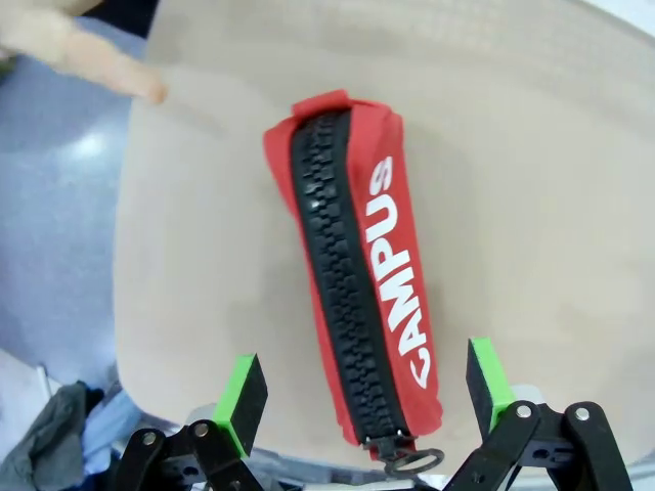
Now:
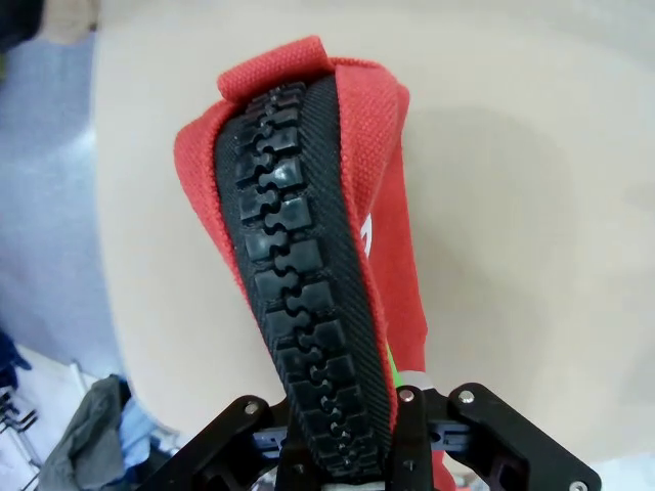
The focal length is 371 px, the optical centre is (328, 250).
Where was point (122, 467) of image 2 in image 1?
[81, 473]
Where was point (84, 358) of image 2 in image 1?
[53, 362]
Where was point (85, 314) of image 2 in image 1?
[60, 318]
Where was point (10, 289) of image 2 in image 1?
out of view
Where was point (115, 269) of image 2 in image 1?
[128, 248]
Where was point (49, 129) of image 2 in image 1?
[51, 129]
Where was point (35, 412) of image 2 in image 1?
out of view
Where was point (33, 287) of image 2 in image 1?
[11, 284]
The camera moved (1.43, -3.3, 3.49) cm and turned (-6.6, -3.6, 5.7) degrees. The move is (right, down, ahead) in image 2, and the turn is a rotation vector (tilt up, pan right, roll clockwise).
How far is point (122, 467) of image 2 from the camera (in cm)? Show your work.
Same point in image 1: (81, 473)
Lens distortion: too large to triangulate
Depth: about 103.8 cm
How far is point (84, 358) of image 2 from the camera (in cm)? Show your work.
Same point in image 1: (53, 362)
Lens distortion: too large to triangulate
Depth: about 157.9 cm
